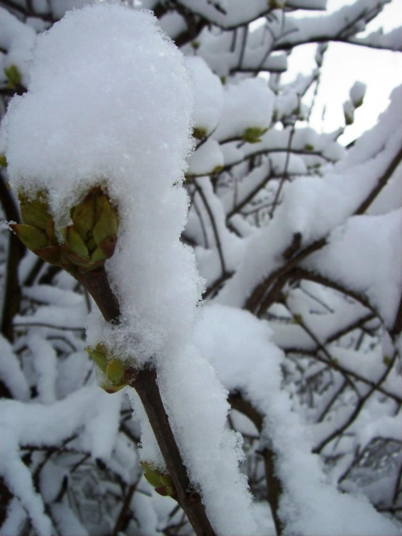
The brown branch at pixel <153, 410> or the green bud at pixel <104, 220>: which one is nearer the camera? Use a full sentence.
Of the brown branch at pixel <153, 410> and the green bud at pixel <104, 220>, the shallower in depth is the green bud.
